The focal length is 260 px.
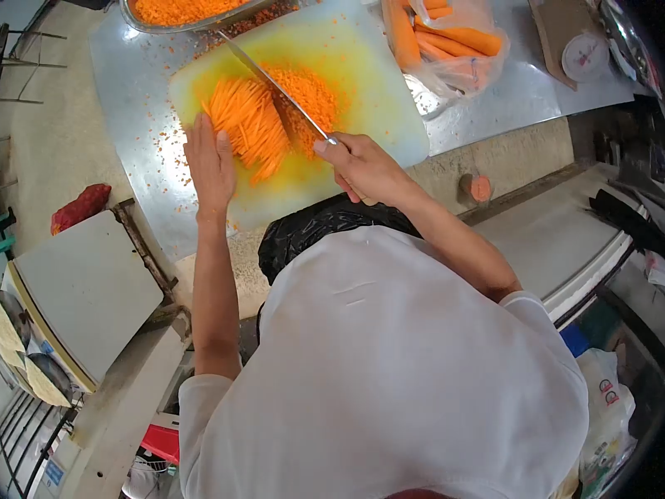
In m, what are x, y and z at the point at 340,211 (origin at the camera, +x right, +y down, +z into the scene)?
(0.013, -0.060, 0.406)

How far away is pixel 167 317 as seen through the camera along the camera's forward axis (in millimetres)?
1297

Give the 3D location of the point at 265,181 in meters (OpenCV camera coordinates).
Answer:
(-0.114, -0.116, 0.418)

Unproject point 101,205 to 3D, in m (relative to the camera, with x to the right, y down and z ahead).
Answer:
(-1.372, -0.258, 1.045)

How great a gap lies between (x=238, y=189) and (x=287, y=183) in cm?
9.0

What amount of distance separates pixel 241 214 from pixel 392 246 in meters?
0.28

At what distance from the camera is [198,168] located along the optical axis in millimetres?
342

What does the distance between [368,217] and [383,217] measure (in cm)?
2.4

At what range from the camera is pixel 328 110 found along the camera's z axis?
0.37 metres

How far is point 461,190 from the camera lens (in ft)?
4.36

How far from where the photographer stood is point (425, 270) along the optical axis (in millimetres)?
274

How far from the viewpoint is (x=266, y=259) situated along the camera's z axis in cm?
49.7

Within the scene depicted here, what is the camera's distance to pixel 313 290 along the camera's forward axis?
0.949 ft

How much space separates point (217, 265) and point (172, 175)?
0.800 ft

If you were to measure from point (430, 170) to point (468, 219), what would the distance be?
1.199ft

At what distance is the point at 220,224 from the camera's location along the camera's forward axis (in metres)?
0.36

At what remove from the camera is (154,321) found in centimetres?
115.6
